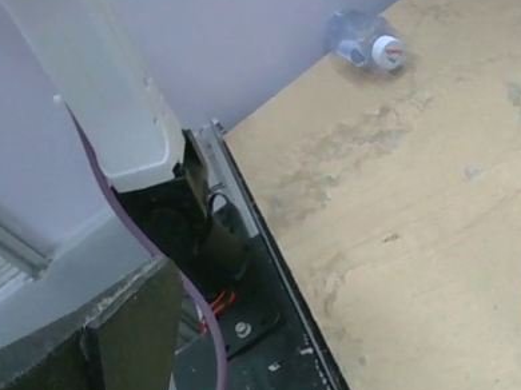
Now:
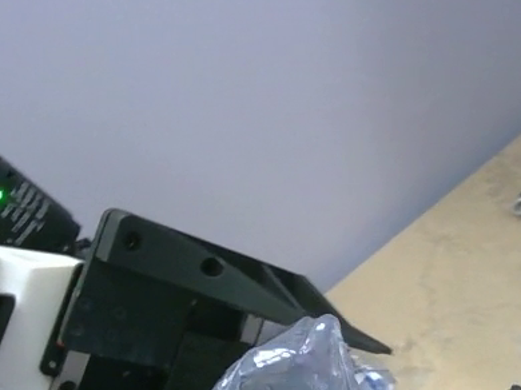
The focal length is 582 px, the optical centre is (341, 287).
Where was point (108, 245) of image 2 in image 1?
moved
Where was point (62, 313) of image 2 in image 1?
out of view
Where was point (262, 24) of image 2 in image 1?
out of view
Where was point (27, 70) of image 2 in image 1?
out of view
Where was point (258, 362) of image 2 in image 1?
moved
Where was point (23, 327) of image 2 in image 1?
out of view
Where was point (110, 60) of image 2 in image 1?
out of view
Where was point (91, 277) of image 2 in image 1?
moved
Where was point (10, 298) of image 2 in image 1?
out of view
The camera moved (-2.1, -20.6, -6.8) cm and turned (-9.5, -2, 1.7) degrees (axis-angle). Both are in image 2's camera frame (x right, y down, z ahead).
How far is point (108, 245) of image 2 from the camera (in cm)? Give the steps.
In image 1: it moved, so can't triangulate
Depth ≈ 21.6 cm
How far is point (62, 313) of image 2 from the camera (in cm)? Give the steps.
In image 1: out of view, so can't triangulate
Depth ≈ 22.6 cm
